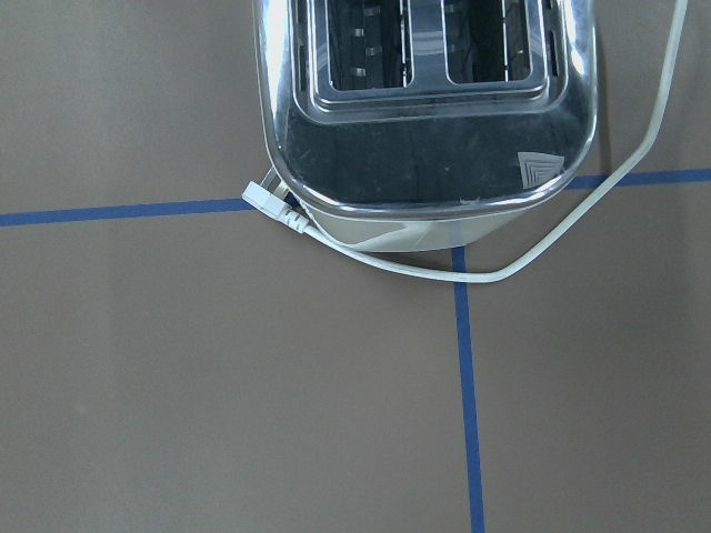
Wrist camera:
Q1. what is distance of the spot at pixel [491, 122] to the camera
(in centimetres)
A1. 21.5 cm

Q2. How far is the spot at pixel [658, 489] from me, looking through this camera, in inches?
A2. 15.0 in

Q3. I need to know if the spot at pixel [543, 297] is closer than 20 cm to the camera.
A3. no

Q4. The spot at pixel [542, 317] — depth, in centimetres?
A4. 39.4 cm

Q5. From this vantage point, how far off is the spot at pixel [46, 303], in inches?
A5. 15.8 in

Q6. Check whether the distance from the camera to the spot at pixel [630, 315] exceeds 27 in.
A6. no

